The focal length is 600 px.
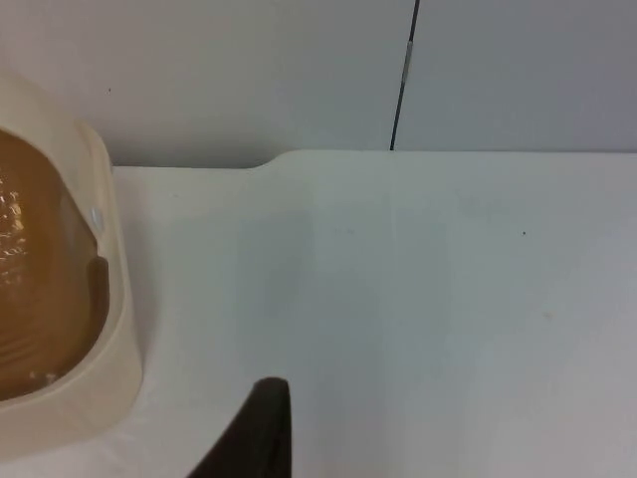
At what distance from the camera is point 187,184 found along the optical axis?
654 mm

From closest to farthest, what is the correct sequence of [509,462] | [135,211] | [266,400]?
[266,400], [509,462], [135,211]

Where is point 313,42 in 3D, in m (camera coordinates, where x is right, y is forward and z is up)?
(-0.004, 0.554, 0.195)

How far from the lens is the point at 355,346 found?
547mm

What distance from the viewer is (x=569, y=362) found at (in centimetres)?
54.1

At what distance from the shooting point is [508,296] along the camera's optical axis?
57.9 centimetres

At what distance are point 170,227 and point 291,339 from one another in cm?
17.8

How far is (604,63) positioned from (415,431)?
386 millimetres

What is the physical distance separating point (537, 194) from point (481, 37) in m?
0.188

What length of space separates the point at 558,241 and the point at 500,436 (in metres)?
0.221

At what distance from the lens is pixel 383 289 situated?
582 mm

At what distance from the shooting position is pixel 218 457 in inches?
3.26

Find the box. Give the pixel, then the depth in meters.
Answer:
[101, 300], 0.415 meters

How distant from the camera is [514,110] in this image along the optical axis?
0.630m

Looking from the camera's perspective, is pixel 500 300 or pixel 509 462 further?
pixel 500 300

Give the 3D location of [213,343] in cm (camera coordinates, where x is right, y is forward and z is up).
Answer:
(-9.4, 54.8, -7.8)

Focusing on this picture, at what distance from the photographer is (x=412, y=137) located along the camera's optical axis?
2.180ft

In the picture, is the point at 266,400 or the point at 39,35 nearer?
the point at 266,400
